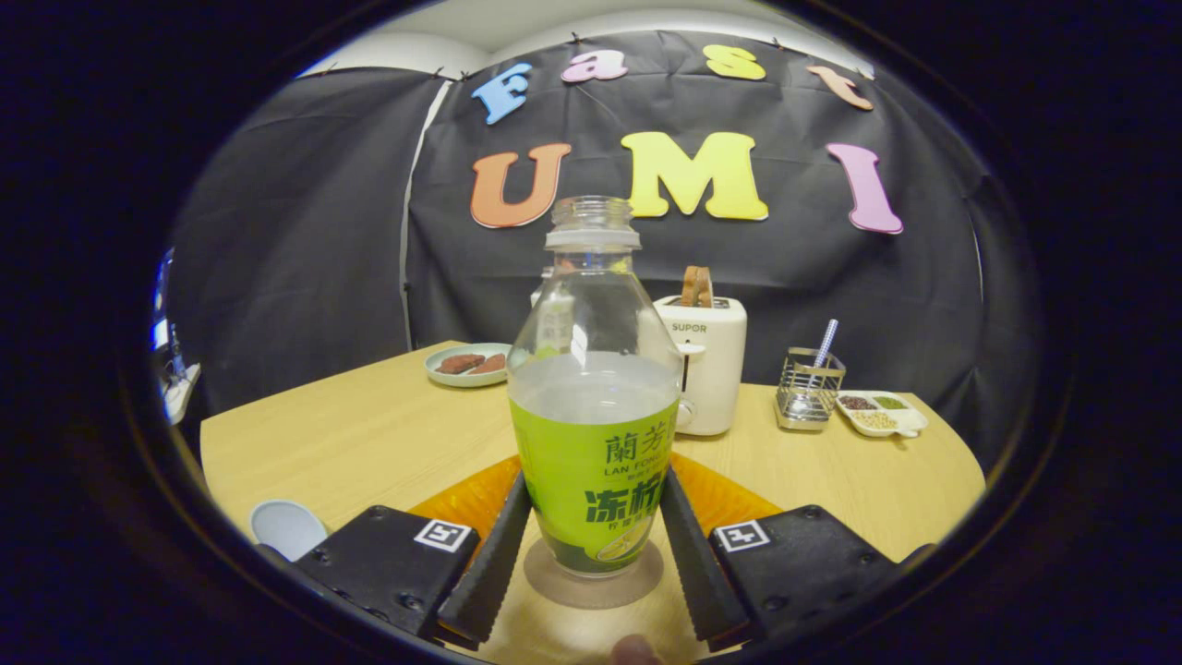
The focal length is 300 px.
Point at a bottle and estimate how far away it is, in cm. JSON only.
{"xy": [593, 363], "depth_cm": 9.0}
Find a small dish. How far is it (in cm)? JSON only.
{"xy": [465, 380], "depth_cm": 45.0}
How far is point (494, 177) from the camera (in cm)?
68.2
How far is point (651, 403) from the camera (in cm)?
9.2
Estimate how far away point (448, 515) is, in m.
0.078
